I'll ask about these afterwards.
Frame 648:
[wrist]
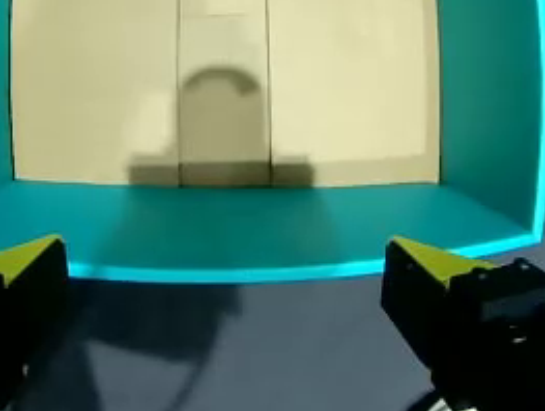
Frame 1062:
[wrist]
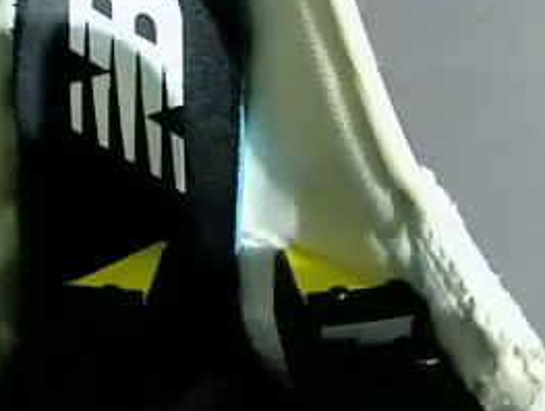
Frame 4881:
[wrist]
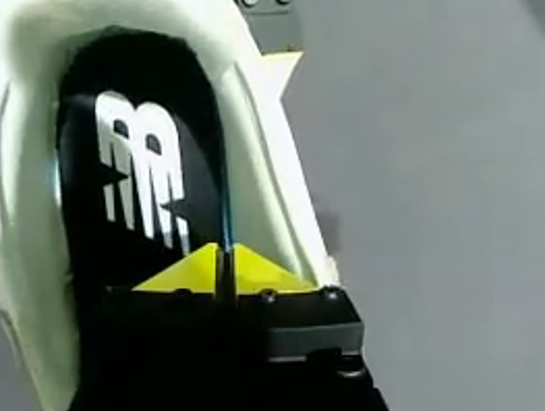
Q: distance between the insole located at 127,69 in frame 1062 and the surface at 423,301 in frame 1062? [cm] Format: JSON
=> {"result_cm": 7.9}
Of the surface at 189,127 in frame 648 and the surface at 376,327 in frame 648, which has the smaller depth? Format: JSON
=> {"result": "surface at 189,127 in frame 648"}
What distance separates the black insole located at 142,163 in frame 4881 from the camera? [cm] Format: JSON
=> {"result_cm": 14.4}
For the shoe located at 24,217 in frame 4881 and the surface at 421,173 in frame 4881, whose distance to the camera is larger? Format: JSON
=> {"result": "surface at 421,173 in frame 4881"}
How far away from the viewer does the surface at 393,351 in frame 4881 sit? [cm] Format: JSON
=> {"result_cm": 23.0}
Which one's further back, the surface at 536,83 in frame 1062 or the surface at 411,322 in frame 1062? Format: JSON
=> {"result": "surface at 536,83 in frame 1062"}
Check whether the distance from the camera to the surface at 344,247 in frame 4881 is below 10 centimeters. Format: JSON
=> {"result": false}
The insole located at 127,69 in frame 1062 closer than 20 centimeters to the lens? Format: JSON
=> {"result": true}
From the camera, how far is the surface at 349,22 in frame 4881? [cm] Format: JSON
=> {"result_cm": 20.2}
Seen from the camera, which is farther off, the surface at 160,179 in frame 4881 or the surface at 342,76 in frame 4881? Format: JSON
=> {"result": "surface at 342,76 in frame 4881"}
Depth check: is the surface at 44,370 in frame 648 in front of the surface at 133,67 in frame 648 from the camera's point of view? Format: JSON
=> {"result": false}
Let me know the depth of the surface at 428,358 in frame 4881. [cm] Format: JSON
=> {"result_cm": 23.8}
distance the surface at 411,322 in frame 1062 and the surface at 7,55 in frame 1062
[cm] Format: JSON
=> {"result_cm": 10.1}
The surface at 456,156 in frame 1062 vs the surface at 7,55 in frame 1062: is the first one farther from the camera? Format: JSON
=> {"result": true}
